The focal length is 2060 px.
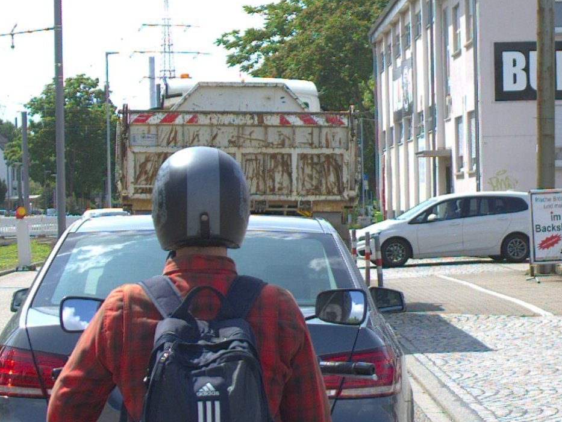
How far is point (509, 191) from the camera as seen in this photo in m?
46.7

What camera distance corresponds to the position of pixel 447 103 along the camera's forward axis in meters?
63.8

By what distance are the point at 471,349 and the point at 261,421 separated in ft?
53.0

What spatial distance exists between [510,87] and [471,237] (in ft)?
16.4

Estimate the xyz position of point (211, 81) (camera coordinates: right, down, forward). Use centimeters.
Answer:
(-94, -175, 2813)

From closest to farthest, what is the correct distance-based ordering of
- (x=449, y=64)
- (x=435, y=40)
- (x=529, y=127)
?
1. (x=529, y=127)
2. (x=449, y=64)
3. (x=435, y=40)

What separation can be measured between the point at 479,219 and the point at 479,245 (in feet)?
1.91

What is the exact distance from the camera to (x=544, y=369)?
59.1 ft

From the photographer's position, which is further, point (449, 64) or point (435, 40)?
point (435, 40)

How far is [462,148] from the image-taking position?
59.5 meters

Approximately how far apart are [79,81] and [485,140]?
69.5 feet

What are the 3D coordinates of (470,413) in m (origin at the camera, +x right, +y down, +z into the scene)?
(1.37, 1.45, 14.85)

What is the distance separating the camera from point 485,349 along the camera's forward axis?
20.6 metres

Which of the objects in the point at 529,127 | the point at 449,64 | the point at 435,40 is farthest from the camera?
the point at 435,40

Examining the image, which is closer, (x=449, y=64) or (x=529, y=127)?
(x=529, y=127)

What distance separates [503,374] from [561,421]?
11.5 ft

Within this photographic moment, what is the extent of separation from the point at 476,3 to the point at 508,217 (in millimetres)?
10461

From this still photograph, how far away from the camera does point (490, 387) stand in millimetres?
16519

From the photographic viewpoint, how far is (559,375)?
1740cm

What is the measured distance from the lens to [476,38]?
5584 cm

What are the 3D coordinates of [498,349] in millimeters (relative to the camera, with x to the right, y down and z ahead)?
(2166, 1371, 20524)

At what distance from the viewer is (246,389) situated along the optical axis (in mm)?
4585
